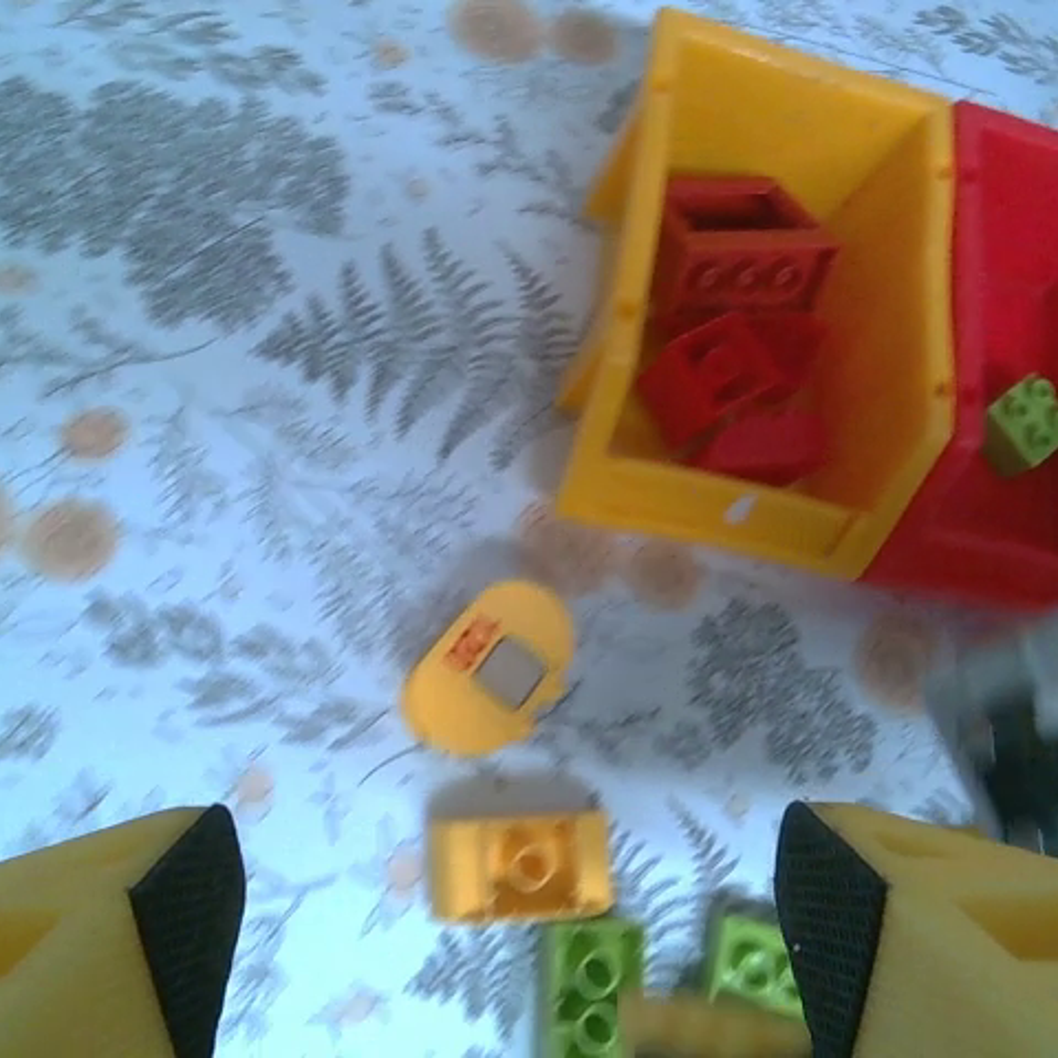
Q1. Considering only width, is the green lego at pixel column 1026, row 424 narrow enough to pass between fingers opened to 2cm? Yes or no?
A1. No.

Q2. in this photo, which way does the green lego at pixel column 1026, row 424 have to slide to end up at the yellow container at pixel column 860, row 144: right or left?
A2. left

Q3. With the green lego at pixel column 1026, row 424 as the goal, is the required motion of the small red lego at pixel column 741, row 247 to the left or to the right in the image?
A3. right

